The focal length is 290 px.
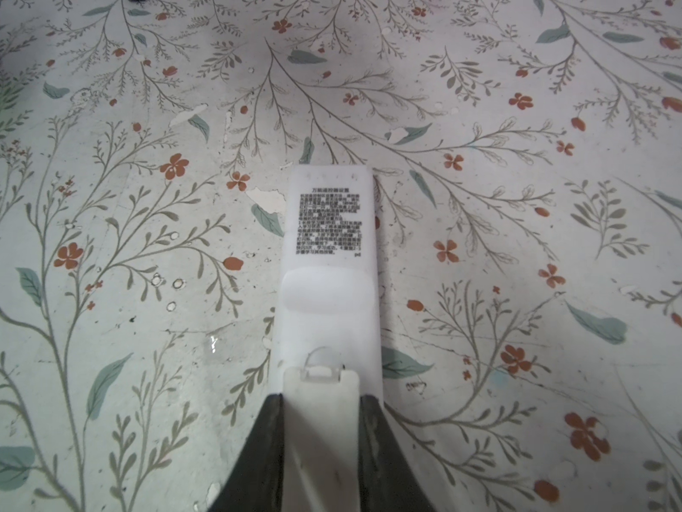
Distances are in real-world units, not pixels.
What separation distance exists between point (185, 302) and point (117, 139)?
134 millimetres

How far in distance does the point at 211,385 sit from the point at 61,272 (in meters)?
0.110

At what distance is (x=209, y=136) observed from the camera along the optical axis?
19.4 cm

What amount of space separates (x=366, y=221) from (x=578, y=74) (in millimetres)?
220

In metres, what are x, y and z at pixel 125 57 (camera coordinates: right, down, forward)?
(-0.185, -0.159, 0.228)

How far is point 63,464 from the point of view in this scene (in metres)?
0.117

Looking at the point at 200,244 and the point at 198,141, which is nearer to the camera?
the point at 200,244

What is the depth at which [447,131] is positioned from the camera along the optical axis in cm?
20.2

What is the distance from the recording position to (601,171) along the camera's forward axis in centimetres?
19.1

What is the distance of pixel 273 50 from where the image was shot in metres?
0.235

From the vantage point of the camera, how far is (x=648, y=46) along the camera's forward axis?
246mm

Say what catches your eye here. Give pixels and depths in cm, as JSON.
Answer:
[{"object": "white battery cover", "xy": [322, 426], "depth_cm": 10.0}]

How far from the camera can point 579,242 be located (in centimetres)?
17.0

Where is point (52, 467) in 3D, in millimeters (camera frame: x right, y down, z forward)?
(-124, 85, 116)

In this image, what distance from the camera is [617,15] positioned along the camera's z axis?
26.4 centimetres

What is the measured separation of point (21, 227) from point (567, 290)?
31.4 cm

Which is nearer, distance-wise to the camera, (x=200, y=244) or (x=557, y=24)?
(x=200, y=244)

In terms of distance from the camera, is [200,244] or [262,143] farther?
[262,143]
